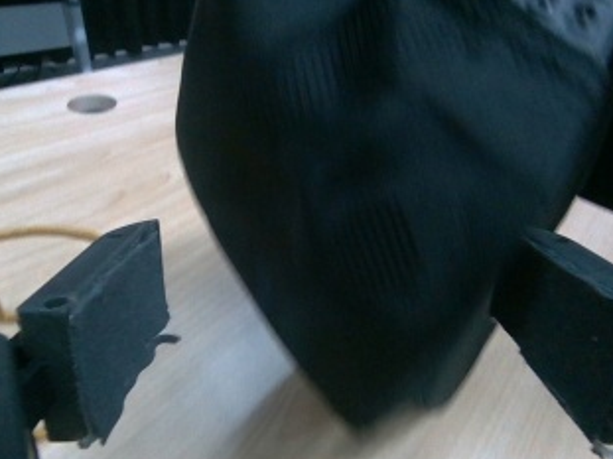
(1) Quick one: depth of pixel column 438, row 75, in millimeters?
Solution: I'd estimate 104 millimeters.
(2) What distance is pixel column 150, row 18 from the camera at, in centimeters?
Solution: 225.5 centimeters, roughly.
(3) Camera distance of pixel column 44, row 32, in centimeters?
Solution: I'd estimate 153.2 centimeters.
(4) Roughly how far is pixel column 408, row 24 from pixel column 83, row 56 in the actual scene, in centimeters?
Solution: 187.4 centimeters or so.
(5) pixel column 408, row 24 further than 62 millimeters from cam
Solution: Yes.
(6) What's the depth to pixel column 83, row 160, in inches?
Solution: Estimated at 14.5 inches.
